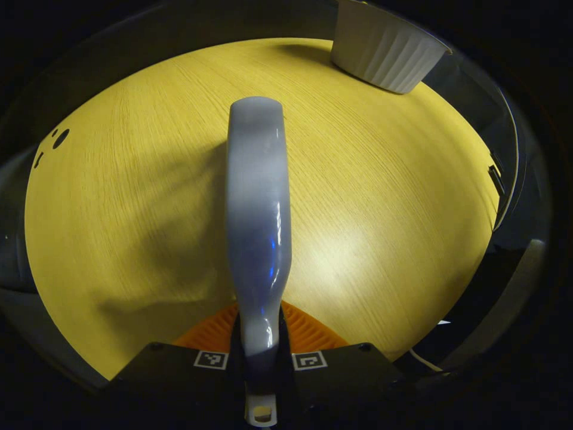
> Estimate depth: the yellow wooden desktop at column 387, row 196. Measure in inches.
Roughly 6.8 in.
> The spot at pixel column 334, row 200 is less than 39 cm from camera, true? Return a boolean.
true
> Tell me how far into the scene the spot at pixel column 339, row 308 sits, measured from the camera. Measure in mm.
146 mm, roughly.
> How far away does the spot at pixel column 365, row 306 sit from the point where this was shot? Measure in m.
Roughly 0.150 m from the viewpoint.
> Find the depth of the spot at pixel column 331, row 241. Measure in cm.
The camera is 15.3 cm from the spot at pixel column 331, row 241.
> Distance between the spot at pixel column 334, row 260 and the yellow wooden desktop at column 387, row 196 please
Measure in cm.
Close to 9.0 cm.
